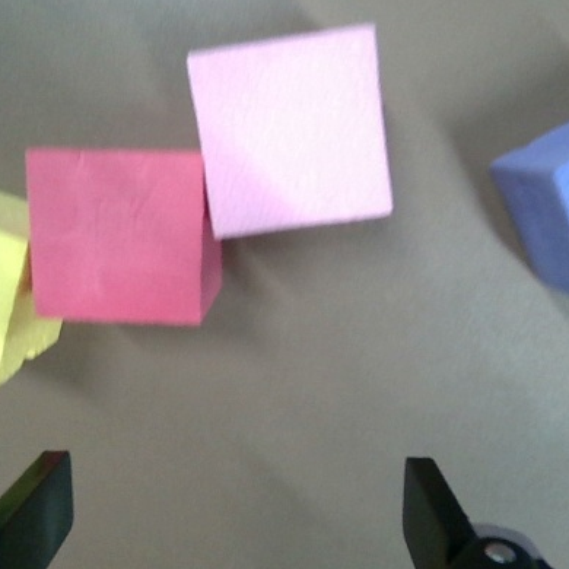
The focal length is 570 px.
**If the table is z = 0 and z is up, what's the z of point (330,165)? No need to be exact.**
60 mm.

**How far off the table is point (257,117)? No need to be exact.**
60 mm.

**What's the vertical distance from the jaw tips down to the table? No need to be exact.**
102 mm.

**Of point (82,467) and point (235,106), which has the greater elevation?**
Point (235,106).

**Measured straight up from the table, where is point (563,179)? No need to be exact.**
59 mm.

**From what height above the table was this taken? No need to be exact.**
250 mm.

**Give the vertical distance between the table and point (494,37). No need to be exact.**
0 mm.

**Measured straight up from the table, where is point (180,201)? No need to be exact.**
58 mm.

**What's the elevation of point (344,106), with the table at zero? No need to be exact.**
60 mm.

